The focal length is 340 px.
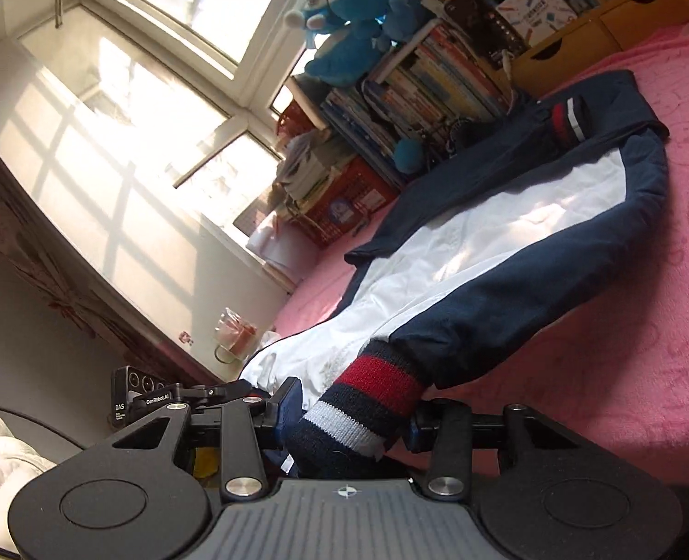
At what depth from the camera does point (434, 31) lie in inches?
19.50

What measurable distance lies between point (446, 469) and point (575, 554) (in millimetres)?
33

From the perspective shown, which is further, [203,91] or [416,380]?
[203,91]

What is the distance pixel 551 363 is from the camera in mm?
170

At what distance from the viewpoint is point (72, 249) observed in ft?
2.359

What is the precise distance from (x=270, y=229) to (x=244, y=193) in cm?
16.1

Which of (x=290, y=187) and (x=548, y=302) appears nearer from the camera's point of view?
(x=548, y=302)

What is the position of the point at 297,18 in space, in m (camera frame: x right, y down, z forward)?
(-0.100, -0.560, 0.576)

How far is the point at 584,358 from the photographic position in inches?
5.97

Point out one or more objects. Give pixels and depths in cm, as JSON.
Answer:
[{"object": "crowded bookshelf", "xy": [431, 93], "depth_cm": 64.0}]

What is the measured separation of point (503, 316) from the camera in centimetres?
11.1

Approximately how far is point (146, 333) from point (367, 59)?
84.3cm

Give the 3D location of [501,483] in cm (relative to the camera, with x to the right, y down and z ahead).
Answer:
(2.9, 3.7, 5.1)

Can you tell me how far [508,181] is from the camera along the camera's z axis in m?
0.349

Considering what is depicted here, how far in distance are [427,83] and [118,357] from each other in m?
1.308

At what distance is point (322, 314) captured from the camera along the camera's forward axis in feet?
2.030

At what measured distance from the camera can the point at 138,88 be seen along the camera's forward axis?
37.63 inches

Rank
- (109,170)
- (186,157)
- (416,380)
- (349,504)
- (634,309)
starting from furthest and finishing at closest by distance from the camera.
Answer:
(186,157) → (109,170) → (634,309) → (416,380) → (349,504)
